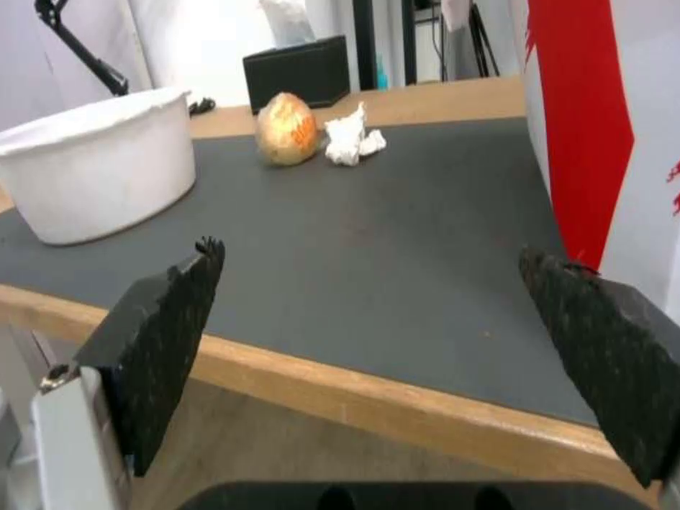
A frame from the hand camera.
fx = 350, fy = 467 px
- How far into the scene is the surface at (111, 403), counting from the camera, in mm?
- 73 millimetres
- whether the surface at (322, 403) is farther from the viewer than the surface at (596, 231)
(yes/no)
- Yes
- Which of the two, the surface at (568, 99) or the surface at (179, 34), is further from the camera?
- The surface at (179, 34)
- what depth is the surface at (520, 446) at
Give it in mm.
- 157 millimetres
